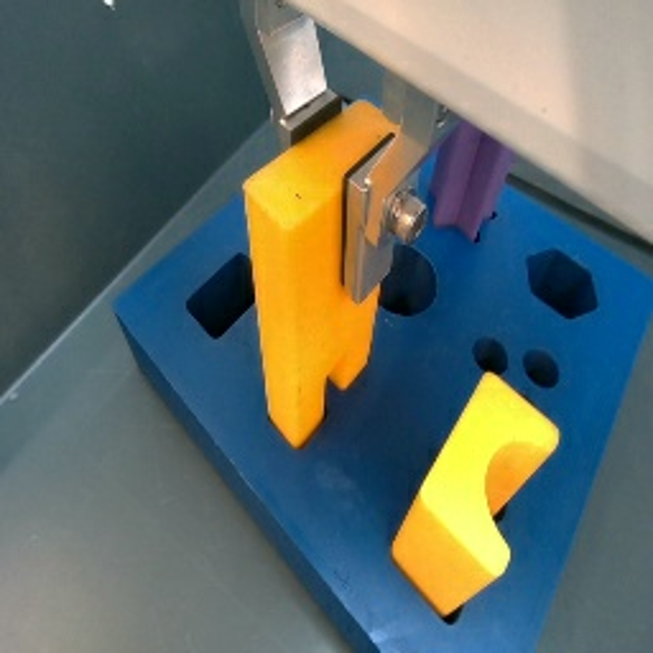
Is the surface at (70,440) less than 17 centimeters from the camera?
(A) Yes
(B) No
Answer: B
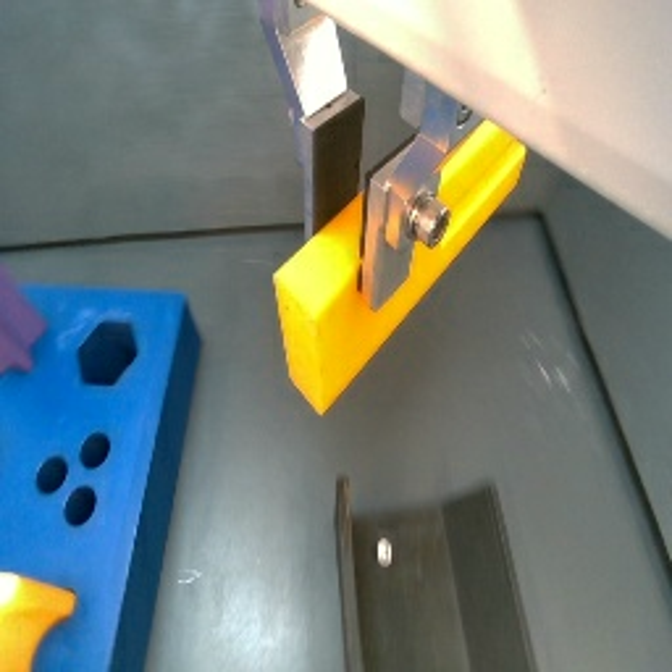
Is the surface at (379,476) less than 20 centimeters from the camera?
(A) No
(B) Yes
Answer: A
